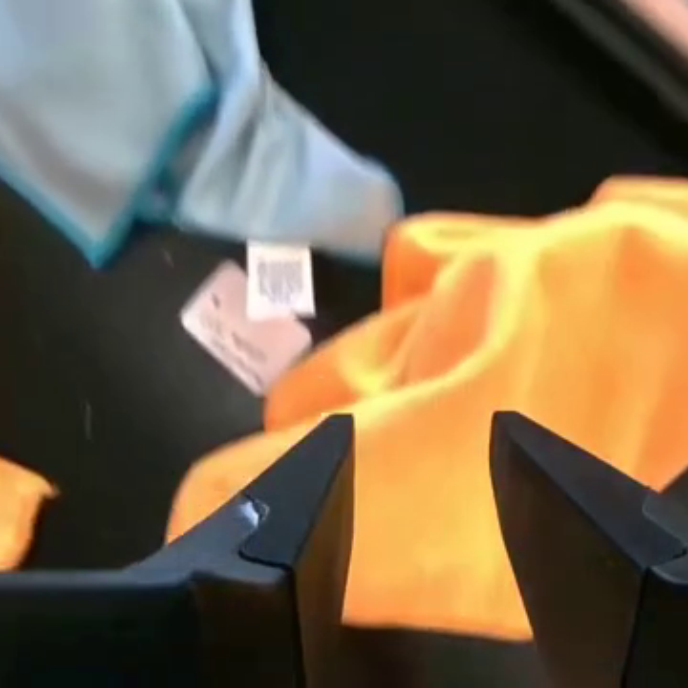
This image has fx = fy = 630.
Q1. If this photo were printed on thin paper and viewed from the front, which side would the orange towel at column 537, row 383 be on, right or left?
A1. right

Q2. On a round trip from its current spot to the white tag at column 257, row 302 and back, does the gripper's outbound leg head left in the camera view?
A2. yes

